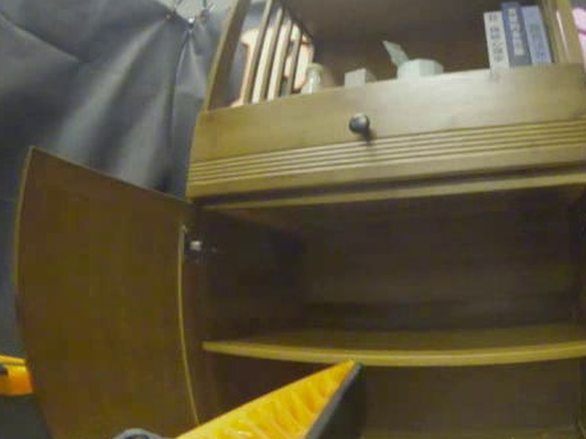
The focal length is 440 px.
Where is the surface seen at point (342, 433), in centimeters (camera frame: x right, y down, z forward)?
(0.9, 7.9, 12.5)

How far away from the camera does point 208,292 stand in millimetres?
644

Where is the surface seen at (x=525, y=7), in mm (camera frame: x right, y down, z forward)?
(412, -477, 640)

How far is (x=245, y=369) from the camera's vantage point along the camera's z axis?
694 mm

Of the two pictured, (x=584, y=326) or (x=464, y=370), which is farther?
(x=464, y=370)

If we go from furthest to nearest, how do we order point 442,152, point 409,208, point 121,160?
1. point 121,160
2. point 409,208
3. point 442,152

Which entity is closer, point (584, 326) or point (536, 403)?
point (584, 326)

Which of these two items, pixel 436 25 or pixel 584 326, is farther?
pixel 436 25

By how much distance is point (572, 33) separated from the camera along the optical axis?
0.442 metres

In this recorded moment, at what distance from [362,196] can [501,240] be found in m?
0.395

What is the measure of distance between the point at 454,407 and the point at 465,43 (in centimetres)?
91.2

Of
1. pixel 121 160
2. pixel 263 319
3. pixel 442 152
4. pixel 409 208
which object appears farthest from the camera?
pixel 121 160

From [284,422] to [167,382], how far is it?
0.492 metres

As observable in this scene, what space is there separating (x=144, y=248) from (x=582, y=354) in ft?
1.820

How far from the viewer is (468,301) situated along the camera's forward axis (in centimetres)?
76.4

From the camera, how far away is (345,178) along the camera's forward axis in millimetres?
513

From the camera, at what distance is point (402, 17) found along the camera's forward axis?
33.62 inches

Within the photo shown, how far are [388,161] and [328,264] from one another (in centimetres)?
43.7

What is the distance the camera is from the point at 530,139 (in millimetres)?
418

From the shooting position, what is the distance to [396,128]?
1.628 feet

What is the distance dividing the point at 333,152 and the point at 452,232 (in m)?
0.386

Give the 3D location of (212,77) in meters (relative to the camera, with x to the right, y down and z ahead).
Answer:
(-0.145, -0.244, 0.649)

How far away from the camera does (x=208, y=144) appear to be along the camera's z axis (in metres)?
0.621
